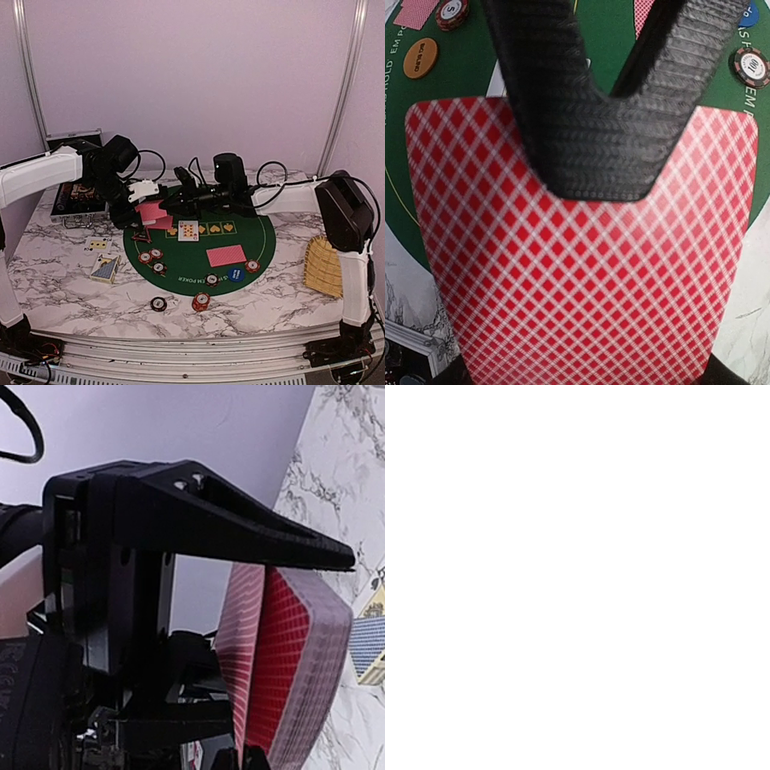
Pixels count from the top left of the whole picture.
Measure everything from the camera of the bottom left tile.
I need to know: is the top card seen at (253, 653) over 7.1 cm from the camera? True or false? true
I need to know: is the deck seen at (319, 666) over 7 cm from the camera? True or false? true
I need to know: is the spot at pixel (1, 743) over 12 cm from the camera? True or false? false
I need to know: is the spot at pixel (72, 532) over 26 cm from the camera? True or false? false
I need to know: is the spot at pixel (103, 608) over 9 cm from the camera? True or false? true
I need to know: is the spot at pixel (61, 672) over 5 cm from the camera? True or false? true
